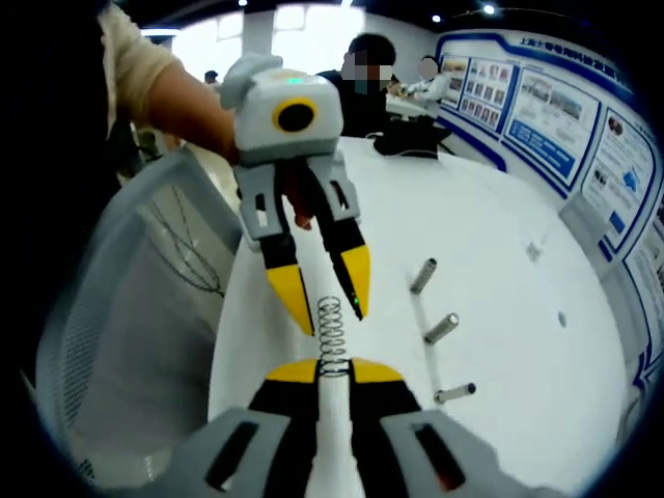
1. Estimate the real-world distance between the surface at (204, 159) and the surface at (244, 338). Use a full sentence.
A straight line from the surface at (204, 159) to the surface at (244, 338) would be 297.2 cm long.
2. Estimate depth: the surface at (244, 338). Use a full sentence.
Looking through the camera, the surface at (244, 338) is about 20.9 cm away.
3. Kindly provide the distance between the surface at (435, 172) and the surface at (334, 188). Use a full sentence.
The surface at (435, 172) and the surface at (334, 188) sit about 51.1 cm from each other.
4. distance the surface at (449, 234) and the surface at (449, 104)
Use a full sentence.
In the real scene, the surface at (449, 234) and the surface at (449, 104) are separated by 392.9 cm, point to point.
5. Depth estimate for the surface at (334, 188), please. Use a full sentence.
Looking through the camera, the surface at (334, 188) is about 16.0 cm away.
